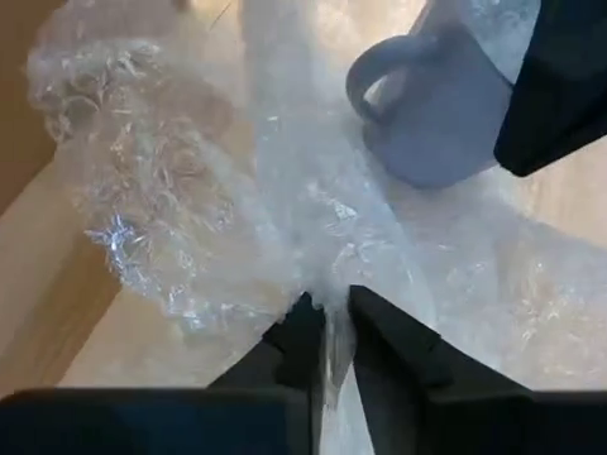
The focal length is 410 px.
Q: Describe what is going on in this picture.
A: Crumpled clear plastic is spread over a light tan surface, and black gripper fingers at the bottom are pinching part of it. A blue-grey mug lies near the top right, with another black object, possibly a second gripper, beside it.
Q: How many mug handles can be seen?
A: Just one
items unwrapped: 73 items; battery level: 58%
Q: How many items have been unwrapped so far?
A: 73 items have been unwrapped.
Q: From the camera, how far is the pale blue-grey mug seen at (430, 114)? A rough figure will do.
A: 0.19 meters
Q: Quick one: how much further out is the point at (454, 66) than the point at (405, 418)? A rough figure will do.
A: 0.10 meters
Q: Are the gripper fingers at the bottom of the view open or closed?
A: They are closed, pinching the clear plastic.
